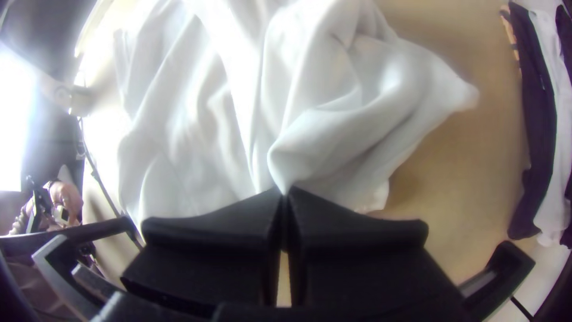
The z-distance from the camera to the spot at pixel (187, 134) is 205 mm.
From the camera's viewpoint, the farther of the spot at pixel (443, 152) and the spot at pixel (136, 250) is the spot at pixel (136, 250).
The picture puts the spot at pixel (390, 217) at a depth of 168 mm.
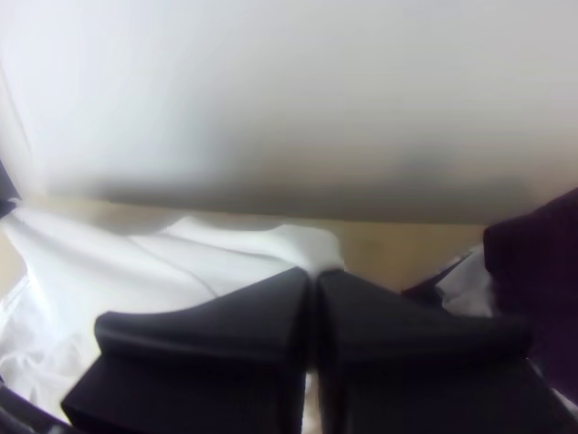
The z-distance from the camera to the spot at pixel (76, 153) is 578 mm.
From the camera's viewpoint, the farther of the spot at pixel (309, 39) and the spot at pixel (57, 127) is the spot at pixel (57, 127).
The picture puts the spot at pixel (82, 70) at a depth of 418 mm.
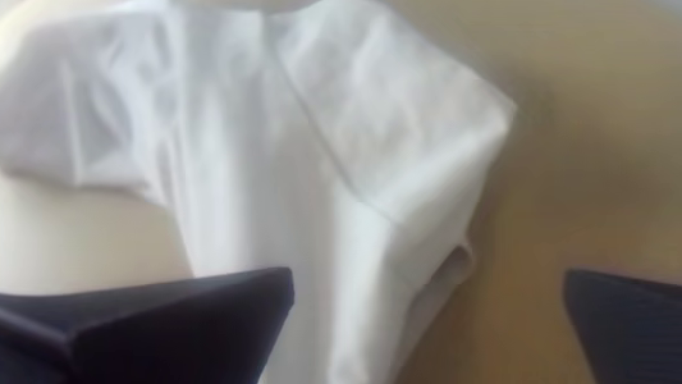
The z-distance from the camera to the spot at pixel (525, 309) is 223 mm.
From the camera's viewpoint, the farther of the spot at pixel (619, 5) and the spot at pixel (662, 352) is the spot at pixel (619, 5).
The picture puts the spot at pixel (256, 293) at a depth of 92 mm.
